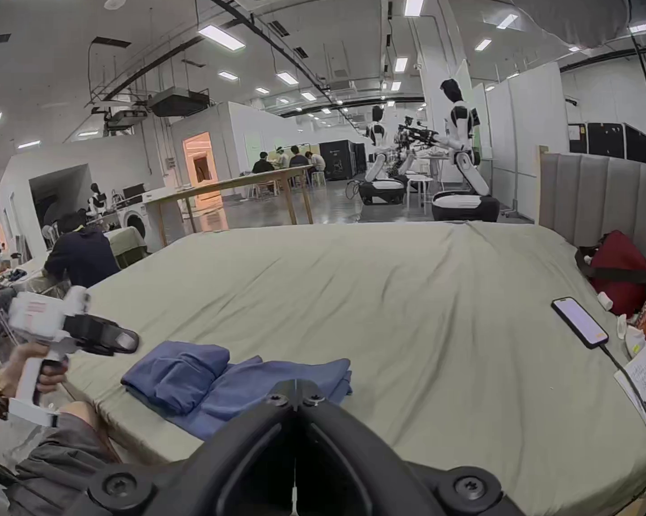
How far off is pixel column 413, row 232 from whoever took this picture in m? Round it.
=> 1.00 metres
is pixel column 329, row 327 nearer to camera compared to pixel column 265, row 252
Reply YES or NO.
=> YES
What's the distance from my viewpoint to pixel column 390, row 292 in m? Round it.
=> 0.57 metres
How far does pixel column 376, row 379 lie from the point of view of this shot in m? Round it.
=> 0.34 metres
